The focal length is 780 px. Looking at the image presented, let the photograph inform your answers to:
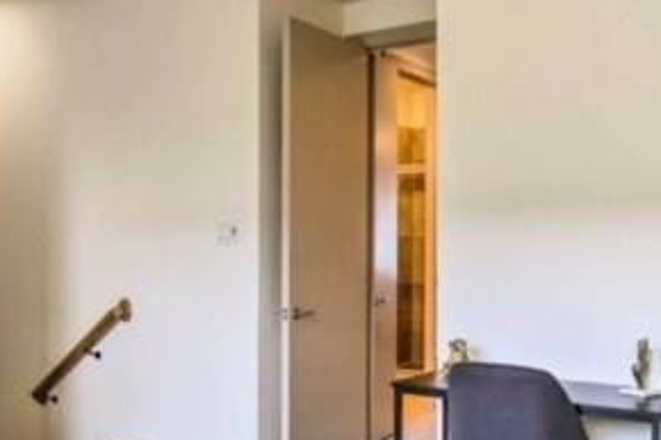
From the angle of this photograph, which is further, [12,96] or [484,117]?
[12,96]

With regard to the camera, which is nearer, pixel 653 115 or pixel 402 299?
pixel 653 115

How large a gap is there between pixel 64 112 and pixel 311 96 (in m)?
1.61

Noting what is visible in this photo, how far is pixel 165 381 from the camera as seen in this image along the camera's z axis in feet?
14.0

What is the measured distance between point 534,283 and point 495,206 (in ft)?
1.16

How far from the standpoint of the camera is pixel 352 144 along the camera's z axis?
14.8 feet

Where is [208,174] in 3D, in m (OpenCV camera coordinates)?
(-0.65, -0.24, 4.12)

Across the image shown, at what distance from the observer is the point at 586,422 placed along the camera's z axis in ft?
10.1

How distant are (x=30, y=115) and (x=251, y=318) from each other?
6.74 ft

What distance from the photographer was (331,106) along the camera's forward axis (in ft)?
14.0

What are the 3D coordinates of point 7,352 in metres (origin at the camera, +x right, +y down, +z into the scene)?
(-2.09, 0.86, 5.00)

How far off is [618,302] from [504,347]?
1.62ft

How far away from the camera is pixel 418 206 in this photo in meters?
6.39

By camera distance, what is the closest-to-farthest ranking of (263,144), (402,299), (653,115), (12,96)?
(653,115) → (263,144) → (12,96) → (402,299)

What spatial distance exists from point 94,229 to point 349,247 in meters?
1.49

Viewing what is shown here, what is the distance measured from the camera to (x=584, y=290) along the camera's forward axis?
3.07 m

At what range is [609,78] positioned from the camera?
3019 mm

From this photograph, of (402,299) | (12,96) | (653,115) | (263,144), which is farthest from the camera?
(402,299)

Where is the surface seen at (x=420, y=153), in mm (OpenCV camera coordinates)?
(718, -528, 6361)

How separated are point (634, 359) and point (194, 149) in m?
2.40

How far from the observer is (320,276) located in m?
4.19

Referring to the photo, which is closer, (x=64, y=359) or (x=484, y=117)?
(x=484, y=117)

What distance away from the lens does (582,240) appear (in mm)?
3068
